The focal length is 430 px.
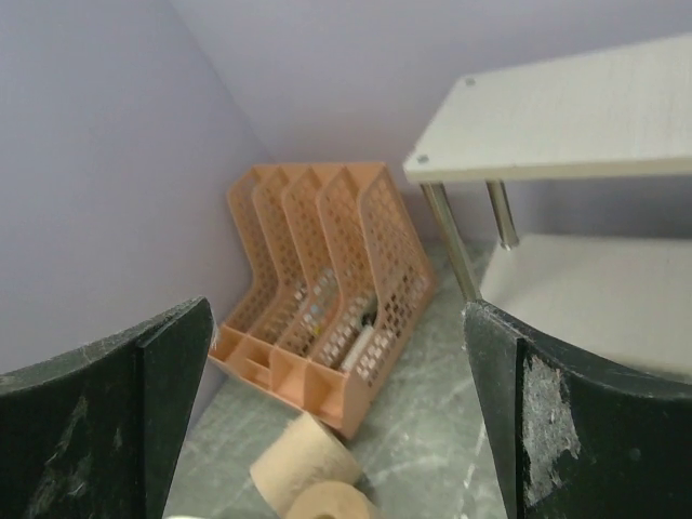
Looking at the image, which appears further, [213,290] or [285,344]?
[213,290]

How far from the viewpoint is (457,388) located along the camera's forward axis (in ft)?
2.064

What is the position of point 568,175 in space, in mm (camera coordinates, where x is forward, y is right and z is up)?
(363, 184, 69)

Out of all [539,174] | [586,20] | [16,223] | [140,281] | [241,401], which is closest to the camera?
[539,174]

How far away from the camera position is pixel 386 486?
1.880 ft

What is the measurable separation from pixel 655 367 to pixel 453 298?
322mm

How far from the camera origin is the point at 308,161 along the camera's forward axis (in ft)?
2.909

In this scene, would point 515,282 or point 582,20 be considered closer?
point 582,20

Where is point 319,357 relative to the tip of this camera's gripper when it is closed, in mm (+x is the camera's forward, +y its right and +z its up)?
(539, -53, -146)

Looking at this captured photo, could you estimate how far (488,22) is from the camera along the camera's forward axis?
0.537 meters

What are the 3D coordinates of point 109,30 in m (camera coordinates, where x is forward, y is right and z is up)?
(0.666, -0.387, 0.357)

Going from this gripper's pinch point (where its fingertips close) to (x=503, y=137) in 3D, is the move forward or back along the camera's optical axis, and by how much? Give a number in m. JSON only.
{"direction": "forward", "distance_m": 0.266}

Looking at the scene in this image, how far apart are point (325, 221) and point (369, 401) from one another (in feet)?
0.955

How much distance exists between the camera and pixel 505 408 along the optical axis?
10.8cm

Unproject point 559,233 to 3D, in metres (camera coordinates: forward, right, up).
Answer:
(0.708, 0.343, 0.039)

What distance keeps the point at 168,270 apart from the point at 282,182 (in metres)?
0.261

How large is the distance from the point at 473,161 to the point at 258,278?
0.576 meters

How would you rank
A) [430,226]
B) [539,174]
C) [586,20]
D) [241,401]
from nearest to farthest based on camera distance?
[539,174] → [586,20] → [241,401] → [430,226]

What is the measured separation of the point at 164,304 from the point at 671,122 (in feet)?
2.457

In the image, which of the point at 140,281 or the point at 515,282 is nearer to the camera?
the point at 515,282

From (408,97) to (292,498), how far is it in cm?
59.2

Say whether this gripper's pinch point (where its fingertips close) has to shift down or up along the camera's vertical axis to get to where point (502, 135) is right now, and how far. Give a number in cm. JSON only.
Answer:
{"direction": "up", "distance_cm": 13.6}

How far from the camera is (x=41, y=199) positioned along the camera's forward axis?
0.605 m

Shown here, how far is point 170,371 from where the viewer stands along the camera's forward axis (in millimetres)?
117

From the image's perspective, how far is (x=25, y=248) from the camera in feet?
1.945

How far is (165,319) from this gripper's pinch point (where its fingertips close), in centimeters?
5.8

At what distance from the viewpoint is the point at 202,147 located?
80.3 centimetres
